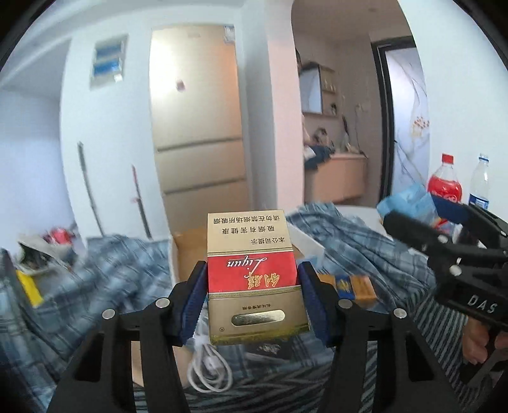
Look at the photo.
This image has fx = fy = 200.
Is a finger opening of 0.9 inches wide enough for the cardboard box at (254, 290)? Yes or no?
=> no
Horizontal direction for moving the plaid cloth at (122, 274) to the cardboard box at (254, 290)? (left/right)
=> right
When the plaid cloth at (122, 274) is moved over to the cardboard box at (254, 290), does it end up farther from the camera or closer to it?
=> closer
